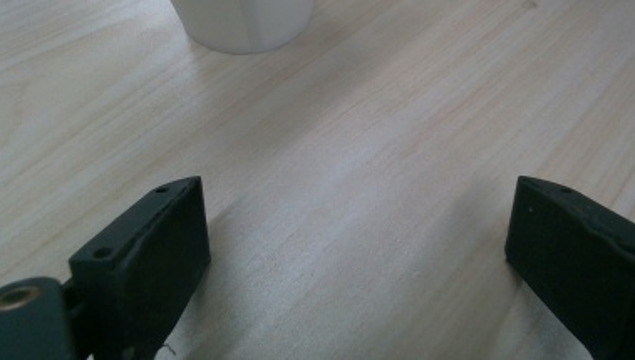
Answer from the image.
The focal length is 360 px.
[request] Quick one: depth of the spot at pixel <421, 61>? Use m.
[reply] It's about 0.137m away.
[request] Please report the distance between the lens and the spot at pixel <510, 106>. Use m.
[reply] Its depth is about 0.126m.
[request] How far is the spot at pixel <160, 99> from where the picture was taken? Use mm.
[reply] Somewhere near 130mm.
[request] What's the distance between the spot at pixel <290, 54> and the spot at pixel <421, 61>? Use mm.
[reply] Roughly 50mm in a straight line.
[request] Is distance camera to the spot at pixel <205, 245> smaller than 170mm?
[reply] yep
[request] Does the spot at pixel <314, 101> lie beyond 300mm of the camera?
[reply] nope
